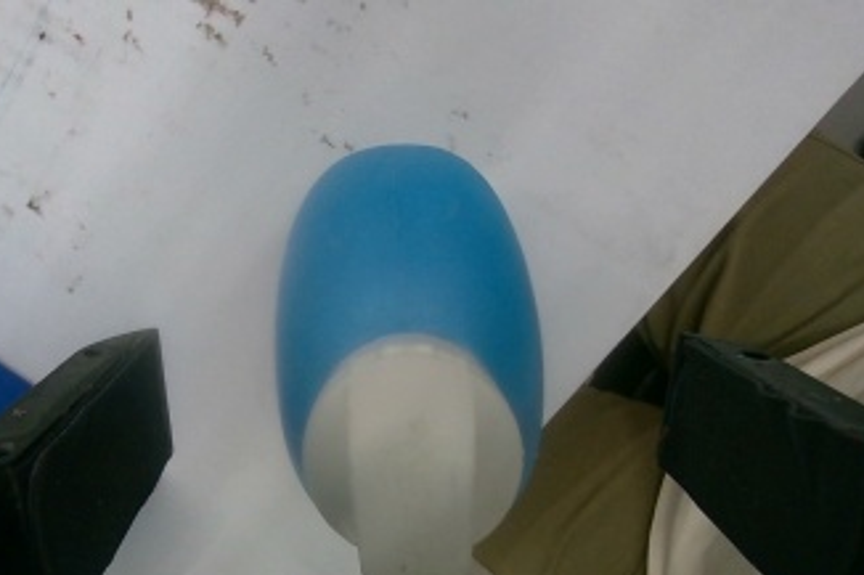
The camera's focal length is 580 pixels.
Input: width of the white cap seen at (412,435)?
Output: 0.031 metres
